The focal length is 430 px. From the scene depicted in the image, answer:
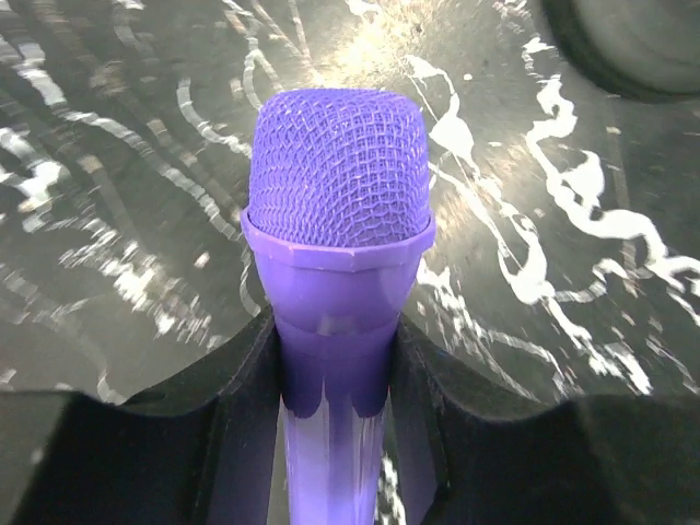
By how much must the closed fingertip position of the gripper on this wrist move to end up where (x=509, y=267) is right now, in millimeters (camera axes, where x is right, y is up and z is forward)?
(78, 18, 46)

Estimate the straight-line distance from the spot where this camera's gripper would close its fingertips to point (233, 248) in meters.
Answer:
0.07

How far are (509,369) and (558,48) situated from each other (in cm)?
14.4

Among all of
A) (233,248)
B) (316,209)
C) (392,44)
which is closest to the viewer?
(316,209)

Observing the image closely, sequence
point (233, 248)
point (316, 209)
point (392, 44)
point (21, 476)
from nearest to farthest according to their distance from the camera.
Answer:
point (21, 476) < point (316, 209) < point (392, 44) < point (233, 248)

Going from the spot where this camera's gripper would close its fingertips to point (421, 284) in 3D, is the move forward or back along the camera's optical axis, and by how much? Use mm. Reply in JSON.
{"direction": "forward", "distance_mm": 48}

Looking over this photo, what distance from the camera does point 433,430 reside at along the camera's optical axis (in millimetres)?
74

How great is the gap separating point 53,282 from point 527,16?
23.4 cm

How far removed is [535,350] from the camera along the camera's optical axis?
8.18 inches

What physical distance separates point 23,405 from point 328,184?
0.07m

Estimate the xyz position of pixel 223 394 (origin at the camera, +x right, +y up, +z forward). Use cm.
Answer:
(-2.1, -2.3, 7.6)

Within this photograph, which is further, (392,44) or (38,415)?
(392,44)

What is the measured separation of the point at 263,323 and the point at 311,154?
0.06 metres

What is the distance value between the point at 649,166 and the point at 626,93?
34 millimetres

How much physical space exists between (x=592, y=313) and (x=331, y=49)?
0.17 meters

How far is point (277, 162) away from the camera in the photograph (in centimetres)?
9.4

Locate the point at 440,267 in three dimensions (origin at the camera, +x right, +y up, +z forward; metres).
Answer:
(0.045, -0.001, 0.195)

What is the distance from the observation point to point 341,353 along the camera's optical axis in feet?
0.36

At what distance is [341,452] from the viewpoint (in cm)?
13.4

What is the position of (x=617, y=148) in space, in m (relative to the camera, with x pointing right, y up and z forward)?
(0.117, 0.050, 0.179)

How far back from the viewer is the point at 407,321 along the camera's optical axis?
0.13m

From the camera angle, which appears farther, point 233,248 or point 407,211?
point 233,248

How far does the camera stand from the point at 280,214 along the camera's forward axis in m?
0.10

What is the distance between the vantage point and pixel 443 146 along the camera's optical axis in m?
0.18

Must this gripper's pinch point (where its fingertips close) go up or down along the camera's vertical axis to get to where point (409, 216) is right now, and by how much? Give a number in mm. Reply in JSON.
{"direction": "up", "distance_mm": 29}

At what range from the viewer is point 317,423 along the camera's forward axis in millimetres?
127
